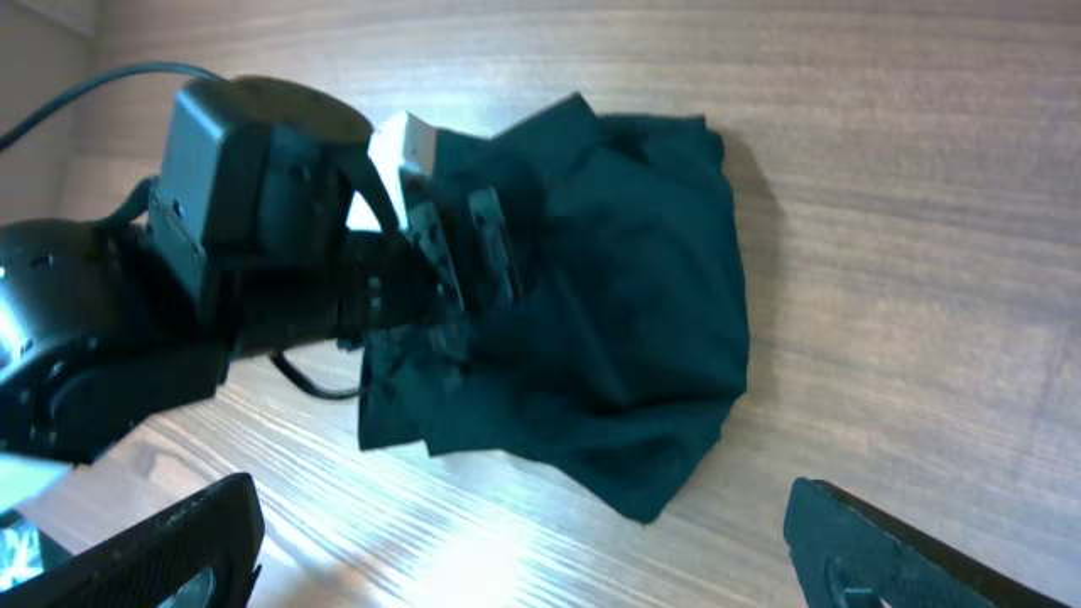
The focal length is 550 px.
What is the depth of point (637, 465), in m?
0.368
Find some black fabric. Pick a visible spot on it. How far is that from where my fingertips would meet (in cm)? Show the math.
Where the fingertips would meet: pixel (533, 504), depth ≈ 9.5 cm
Black fabric: pixel (586, 379), depth ≈ 38.5 cm
Ahead = object depth - fingertip depth = 38.5 - 9.5 = 29.0 cm
Right of the fingertips ≈ 3.7 cm
Down from the fingertips ≈ 1.9 cm
Distance = √(ahead² + right² + down²) = √(29.0² + 3.7² + 1.9²) = 29.3 cm
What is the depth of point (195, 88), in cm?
19.7
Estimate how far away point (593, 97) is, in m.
0.441
